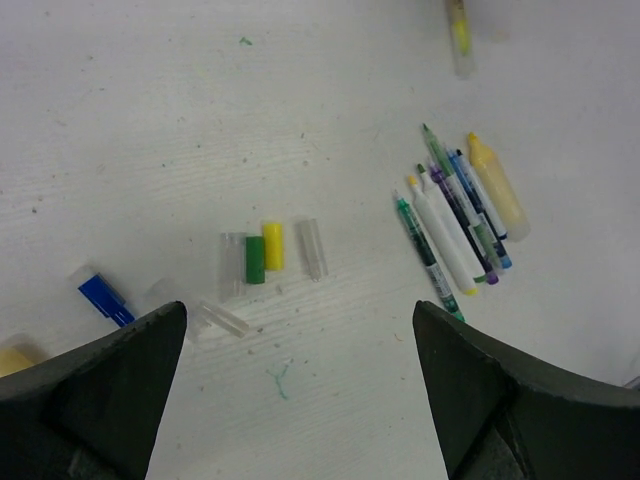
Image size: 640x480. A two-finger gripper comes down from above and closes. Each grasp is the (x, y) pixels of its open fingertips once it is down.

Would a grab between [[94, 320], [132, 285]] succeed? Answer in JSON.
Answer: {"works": true}

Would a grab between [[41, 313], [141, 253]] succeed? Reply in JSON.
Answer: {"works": true}

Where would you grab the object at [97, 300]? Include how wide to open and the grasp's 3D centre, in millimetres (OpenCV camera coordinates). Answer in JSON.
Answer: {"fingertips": [[80, 319], [133, 277]], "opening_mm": 35, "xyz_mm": [-123, 31, 218]}

